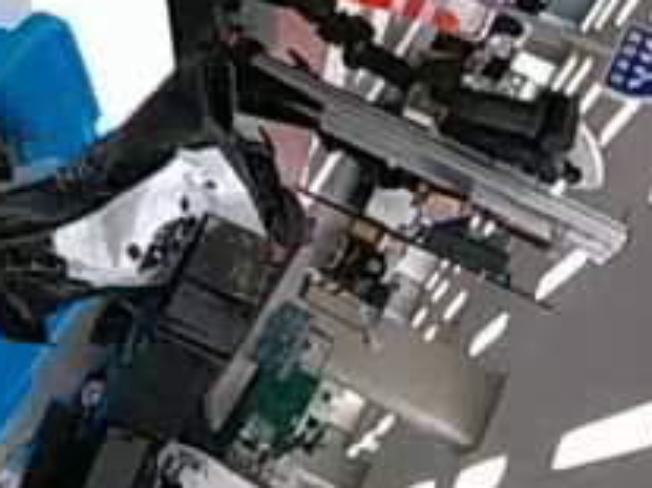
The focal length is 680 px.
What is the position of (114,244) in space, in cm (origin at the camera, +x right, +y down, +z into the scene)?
(-6.5, 0.0, 20.3)

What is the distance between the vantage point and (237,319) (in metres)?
0.217

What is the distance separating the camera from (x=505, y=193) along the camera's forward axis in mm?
1908

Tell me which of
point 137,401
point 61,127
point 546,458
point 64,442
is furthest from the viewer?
point 546,458

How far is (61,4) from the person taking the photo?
1.556 feet

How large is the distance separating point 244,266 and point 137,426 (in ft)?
0.227

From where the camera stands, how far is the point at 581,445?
476.7cm

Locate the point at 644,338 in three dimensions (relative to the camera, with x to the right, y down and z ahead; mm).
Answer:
(2035, 609, 4816)

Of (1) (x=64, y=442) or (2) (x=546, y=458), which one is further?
(2) (x=546, y=458)

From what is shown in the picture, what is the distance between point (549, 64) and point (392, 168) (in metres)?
8.812

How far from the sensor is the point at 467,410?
693.8cm

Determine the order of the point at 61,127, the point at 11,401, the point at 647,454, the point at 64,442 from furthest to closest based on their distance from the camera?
the point at 647,454, the point at 11,401, the point at 61,127, the point at 64,442

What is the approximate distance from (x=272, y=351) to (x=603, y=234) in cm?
125.3

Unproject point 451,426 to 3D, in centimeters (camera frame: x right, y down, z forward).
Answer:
(116.7, 174.9, 686.6)

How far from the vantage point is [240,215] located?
0.214m

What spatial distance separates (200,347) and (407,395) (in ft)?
23.102

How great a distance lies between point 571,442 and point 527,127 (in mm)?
3711

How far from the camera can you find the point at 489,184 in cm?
190.3

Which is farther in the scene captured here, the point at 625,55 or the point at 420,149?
the point at 625,55

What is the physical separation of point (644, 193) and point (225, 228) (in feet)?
21.166

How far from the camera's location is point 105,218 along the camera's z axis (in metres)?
0.198

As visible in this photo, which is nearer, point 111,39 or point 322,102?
point 111,39

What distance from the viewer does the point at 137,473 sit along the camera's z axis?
235 mm
